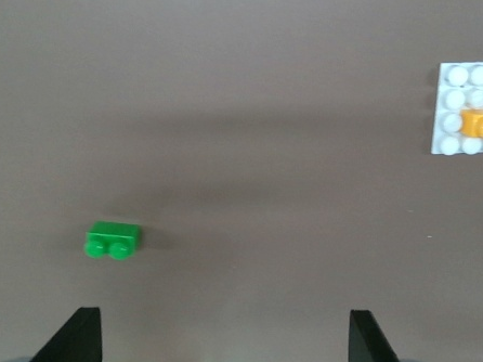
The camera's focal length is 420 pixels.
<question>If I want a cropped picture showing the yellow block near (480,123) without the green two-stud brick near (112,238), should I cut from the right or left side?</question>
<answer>left</answer>
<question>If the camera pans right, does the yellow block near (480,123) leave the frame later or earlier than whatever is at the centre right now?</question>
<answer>later</answer>
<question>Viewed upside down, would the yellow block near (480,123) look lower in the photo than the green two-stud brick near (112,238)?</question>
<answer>yes</answer>
